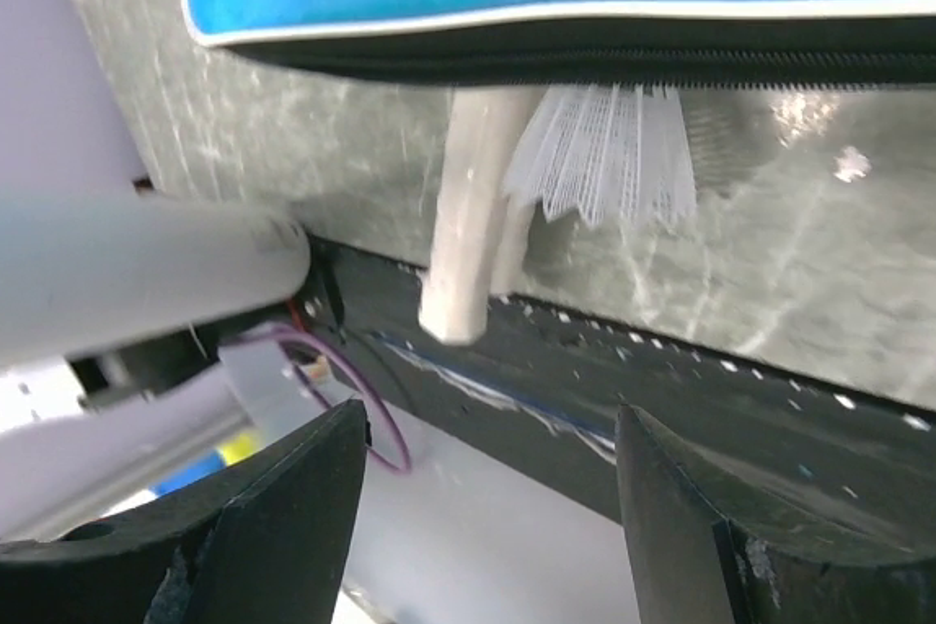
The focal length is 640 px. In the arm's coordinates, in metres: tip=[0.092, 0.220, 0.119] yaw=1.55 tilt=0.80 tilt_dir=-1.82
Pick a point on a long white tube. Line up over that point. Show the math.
Long white tube: pixel (82, 274)
Where the gripper would land: (741, 233)
Gap right in the picture: about -0.216 m
Gap up in the picture: about -0.047 m
Picture right, in the arm's axes = (cos(yaw), sin(yaw)) = (cos(1.55), sin(1.55)) = (0.021, 1.000)
Picture up, in the arm's axes = (-sin(yaw), cos(yaw)) = (-1.000, 0.021)
Move = gap right * picture right + gap up * picture up = -0.216 * (0.021, 1.000) + (-0.047) * (-1.000, 0.021) = (0.042, -0.217) m
Target = tip + move = (0.092, 0.220) + (0.042, -0.217) = (0.134, 0.003) m
Length of the move = sqrt(0.042^2 + (-0.217)^2) = 0.221 m
Already lined up (within 0.02 m)? 0.221 >= 0.02, so no
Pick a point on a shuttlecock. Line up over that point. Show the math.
Shuttlecock: pixel (604, 150)
Where the gripper would land: (741, 233)
Gap right in the picture: about -0.025 m
Gap up in the picture: about 0.035 m
Picture right, in the arm's axes = (cos(yaw), sin(yaw)) = (cos(1.55), sin(1.55)) = (0.021, 1.000)
Picture up, in the arm's axes = (-sin(yaw), cos(yaw)) = (-1.000, 0.021)
Move = gap right * picture right + gap up * picture up = -0.025 * (0.021, 1.000) + 0.035 * (-1.000, 0.021) = (-0.036, -0.024) m
Target = tip + move = (0.092, 0.220) + (-0.036, -0.024) = (0.056, 0.196) m
Length of the move = sqrt((-0.036)^2 + (-0.024)^2) = 0.043 m
Already lined up (within 0.02 m)? 0.043 >= 0.02, so no
